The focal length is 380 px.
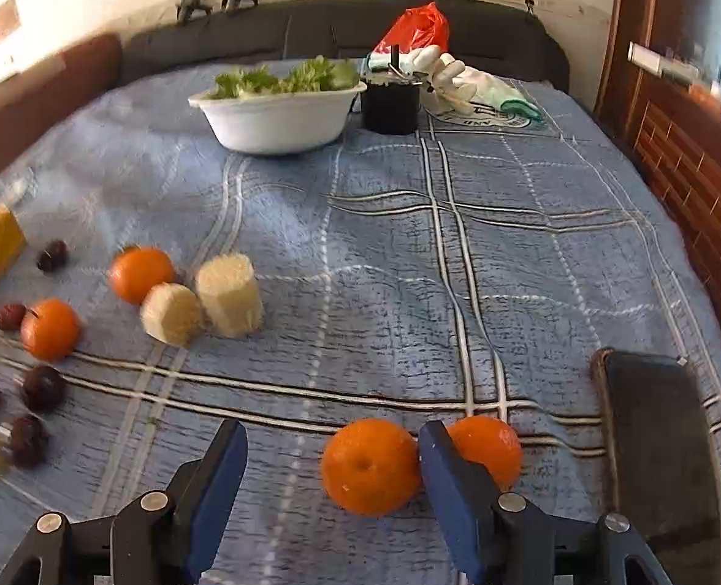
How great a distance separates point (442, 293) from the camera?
0.184 m

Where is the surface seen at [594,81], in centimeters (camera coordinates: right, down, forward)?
(101.7, -93.4, 120.3)

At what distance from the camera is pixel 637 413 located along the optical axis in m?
0.135

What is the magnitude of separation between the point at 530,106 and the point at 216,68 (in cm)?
53.4

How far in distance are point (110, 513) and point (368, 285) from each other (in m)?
0.165

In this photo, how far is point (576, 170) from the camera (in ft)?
0.934

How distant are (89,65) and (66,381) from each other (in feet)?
6.021

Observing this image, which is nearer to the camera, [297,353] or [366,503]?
[366,503]

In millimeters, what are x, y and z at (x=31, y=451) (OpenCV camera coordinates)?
(-160, 74, 118)

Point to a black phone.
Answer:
(656, 441)

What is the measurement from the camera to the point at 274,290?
0.204 meters

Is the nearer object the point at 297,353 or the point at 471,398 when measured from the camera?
the point at 471,398

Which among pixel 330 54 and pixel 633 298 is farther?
pixel 330 54

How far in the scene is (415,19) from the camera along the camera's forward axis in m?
0.816

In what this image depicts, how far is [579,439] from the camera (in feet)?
0.456

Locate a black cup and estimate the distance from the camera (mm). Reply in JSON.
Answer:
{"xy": [391, 104], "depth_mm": 319}

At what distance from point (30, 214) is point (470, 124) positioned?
48.9 cm

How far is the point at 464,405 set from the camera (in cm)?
14.8

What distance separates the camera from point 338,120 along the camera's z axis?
0.285 meters
